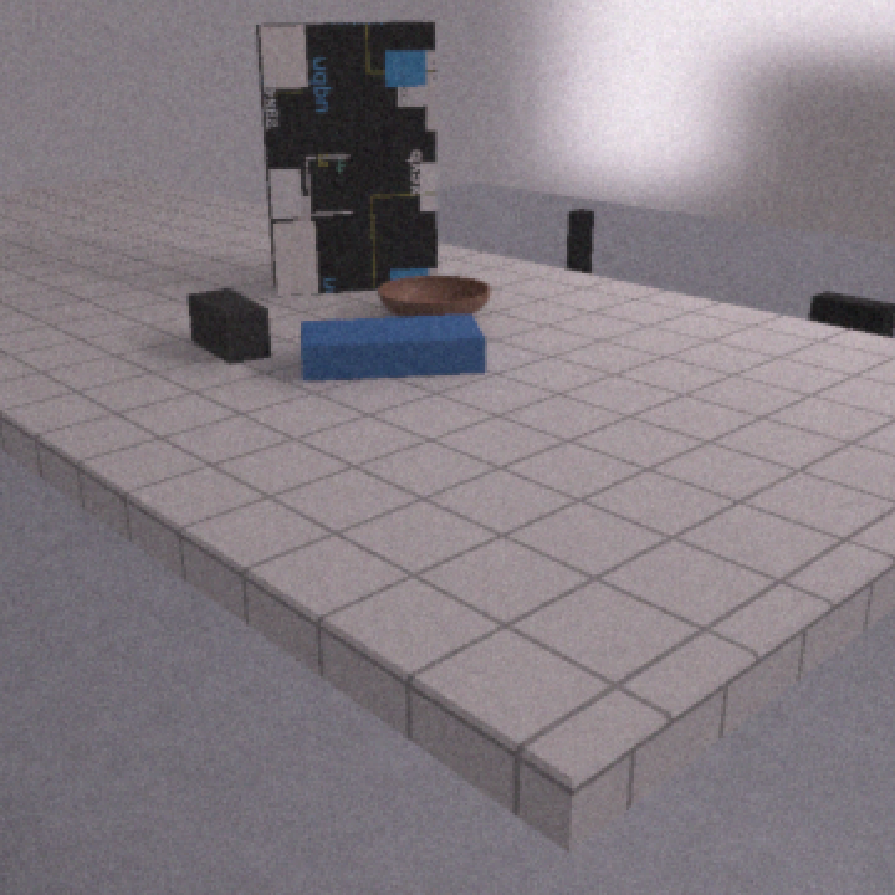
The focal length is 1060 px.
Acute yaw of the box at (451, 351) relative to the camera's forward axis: 83 degrees
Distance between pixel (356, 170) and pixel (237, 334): 8.8 inches
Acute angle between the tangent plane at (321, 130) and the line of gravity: 0 degrees
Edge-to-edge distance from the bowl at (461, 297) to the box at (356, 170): 2.4 inches
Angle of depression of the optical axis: 23 degrees
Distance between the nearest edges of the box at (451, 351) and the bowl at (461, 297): 1.2 inches
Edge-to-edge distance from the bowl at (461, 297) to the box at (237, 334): 4.0 inches
